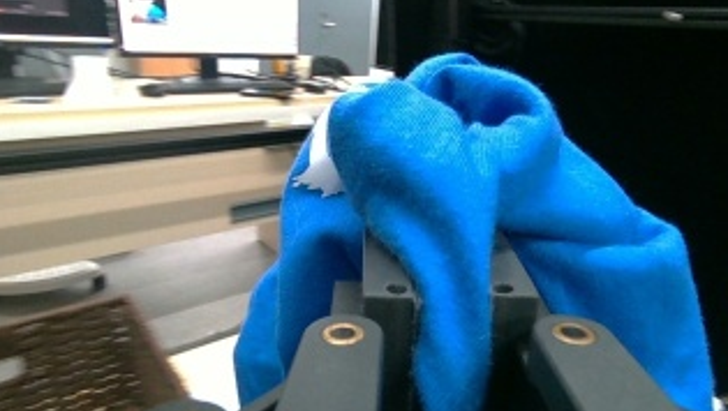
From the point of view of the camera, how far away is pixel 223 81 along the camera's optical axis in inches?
66.45

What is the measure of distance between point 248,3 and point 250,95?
339 mm

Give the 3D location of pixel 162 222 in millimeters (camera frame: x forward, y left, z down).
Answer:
(1459, 583, 51)

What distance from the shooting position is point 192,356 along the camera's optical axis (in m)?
0.548

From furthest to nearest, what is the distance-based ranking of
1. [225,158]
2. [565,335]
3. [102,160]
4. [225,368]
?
[225,158] > [102,160] > [225,368] > [565,335]

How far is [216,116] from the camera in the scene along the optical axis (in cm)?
130.8

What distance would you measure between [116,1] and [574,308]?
5.513 feet

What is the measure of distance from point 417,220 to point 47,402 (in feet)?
1.480

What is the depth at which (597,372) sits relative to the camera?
6.3cm

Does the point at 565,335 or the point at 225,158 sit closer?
the point at 565,335

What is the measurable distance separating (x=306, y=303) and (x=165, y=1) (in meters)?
1.681

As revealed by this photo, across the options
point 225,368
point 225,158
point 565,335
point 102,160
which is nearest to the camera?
point 565,335

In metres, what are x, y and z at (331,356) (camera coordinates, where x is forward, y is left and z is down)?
(0.068, 0.004, 0.021)

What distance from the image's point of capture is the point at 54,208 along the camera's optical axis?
4.229 ft

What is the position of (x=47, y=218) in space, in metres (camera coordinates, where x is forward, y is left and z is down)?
(1.285, 0.810, 0.033)

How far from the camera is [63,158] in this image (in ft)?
3.251

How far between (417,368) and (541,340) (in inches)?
0.85

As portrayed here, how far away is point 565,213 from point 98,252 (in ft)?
4.922

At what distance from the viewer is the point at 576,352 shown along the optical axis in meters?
0.067

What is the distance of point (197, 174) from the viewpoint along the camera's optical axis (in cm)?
147.8

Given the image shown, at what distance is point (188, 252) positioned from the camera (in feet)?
6.768

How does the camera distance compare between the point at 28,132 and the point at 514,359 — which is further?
the point at 28,132

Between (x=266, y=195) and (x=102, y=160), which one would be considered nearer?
(x=102, y=160)
